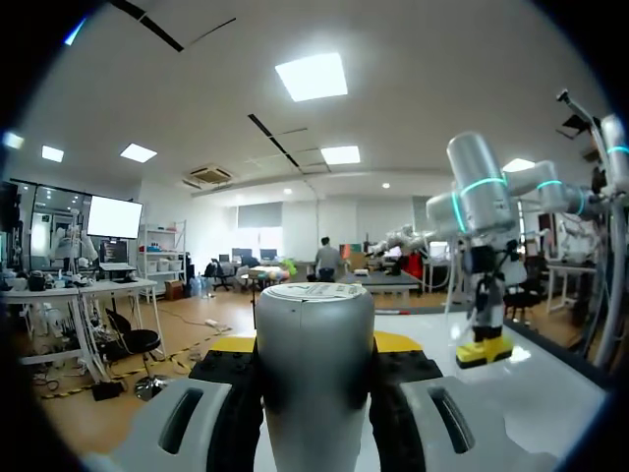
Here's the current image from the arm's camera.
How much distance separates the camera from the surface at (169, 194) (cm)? 394.5 cm
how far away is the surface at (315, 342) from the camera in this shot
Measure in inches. 2.7 in
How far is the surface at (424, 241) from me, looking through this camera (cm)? 153.0 cm
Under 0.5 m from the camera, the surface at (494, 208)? yes
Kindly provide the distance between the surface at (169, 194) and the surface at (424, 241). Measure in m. 5.184 m
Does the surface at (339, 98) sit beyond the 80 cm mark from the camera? yes
